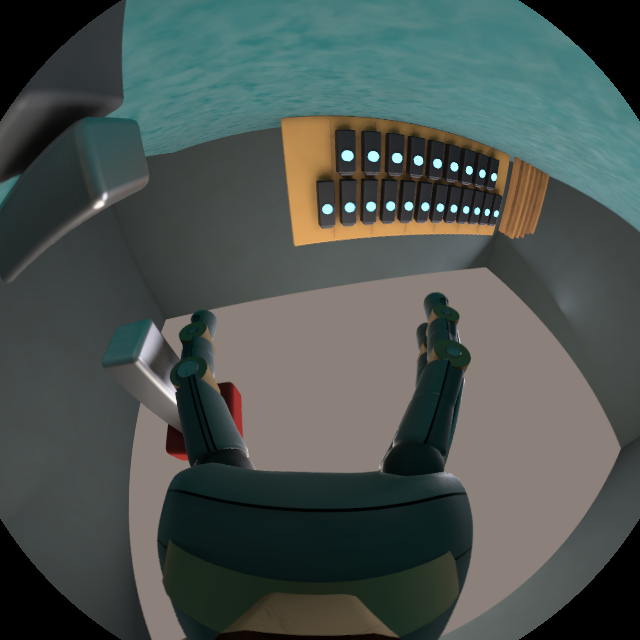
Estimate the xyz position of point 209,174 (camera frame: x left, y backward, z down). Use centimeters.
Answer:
(95.8, -152.4, -126.2)

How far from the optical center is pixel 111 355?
63 mm

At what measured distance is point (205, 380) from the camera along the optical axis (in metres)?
0.075

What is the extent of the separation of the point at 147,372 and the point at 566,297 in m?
3.444

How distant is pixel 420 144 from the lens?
753 mm

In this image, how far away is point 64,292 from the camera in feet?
2.784

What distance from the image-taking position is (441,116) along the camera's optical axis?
44.0 centimetres

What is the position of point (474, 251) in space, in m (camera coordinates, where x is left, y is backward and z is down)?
(-2.282, -2.709, -1.012)

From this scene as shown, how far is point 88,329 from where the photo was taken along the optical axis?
1.091 m

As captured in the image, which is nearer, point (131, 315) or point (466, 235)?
point (131, 315)

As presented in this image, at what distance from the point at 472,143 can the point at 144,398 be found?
60.59 inches

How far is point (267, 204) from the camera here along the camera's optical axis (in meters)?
1.857

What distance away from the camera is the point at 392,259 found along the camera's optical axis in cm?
256.5

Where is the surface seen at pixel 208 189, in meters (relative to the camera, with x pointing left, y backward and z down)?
(0.989, -1.614, -1.157)

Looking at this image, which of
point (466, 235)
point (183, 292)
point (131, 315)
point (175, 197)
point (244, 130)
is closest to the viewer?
point (244, 130)

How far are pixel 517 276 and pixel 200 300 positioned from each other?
13.975 ft

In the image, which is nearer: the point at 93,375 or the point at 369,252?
the point at 93,375

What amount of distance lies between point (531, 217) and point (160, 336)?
2199 millimetres

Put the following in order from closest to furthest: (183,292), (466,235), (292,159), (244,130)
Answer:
1. (292,159)
2. (244,130)
3. (183,292)
4. (466,235)

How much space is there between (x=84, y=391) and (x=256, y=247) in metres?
2.012

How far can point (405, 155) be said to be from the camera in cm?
83.1

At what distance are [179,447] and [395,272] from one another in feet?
9.464

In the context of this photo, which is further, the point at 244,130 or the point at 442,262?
the point at 442,262
